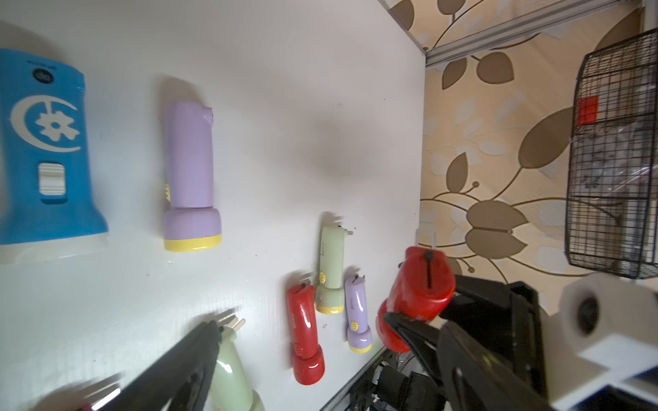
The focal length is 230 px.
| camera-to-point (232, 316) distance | 0.266 m. |
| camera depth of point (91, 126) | 0.174 m. |
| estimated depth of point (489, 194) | 0.635 m. |
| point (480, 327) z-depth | 0.205 m. |
